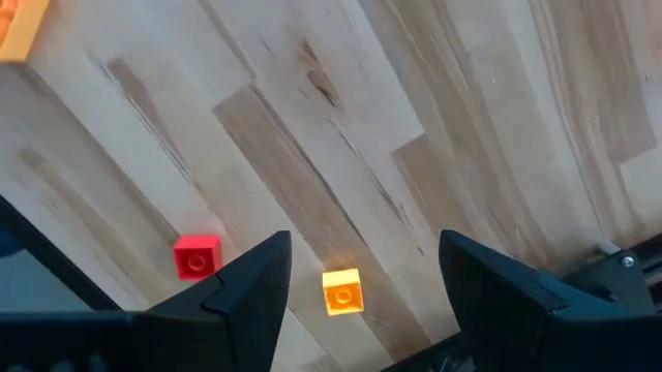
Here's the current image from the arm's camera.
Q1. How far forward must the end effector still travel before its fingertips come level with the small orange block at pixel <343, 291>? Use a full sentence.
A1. To be level with the small orange block at pixel <343, 291>, the gripper must still advance 14.2 cm.

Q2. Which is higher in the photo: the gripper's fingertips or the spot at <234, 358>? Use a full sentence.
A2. The gripper's fingertips are higher in the photo.

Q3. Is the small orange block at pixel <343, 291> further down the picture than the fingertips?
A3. Yes.

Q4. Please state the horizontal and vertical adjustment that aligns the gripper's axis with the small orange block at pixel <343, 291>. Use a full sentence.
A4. The sideways and vertical offset from the gripper's axis to the small orange block at pixel <343, 291> is 0.6 cm to the left and 12.9 cm down.

